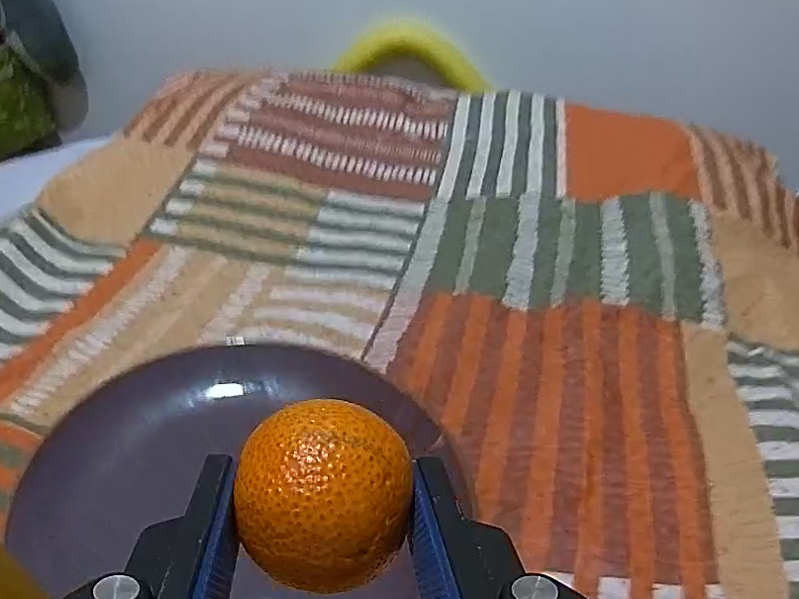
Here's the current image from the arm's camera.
If you covered the left half of this photo with your hand, would most of the dark purple plate near (118, 468) still be visible? No.
With x increasing rightward, is the step dx from the dark purple plate near (118, 468) to the image centre positive? Yes.
